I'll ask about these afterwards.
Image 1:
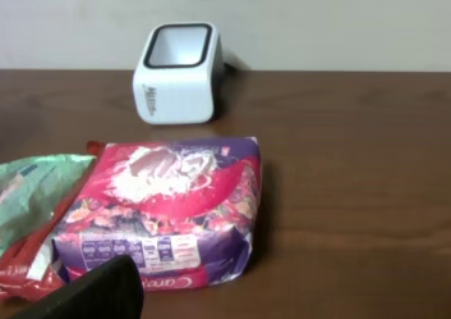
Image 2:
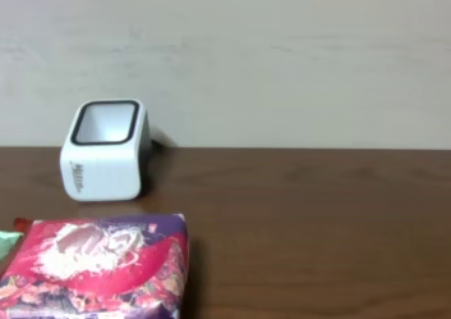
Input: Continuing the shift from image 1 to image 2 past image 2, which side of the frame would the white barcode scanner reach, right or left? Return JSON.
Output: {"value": "left"}
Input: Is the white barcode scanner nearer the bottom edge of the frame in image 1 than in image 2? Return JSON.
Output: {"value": "no"}
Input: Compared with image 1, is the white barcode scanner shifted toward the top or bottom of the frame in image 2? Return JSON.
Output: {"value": "bottom"}
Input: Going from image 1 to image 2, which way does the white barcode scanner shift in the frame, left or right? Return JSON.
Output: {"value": "left"}
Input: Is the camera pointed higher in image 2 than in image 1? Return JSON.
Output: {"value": "yes"}
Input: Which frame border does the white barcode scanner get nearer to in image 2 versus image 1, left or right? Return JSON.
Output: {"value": "left"}
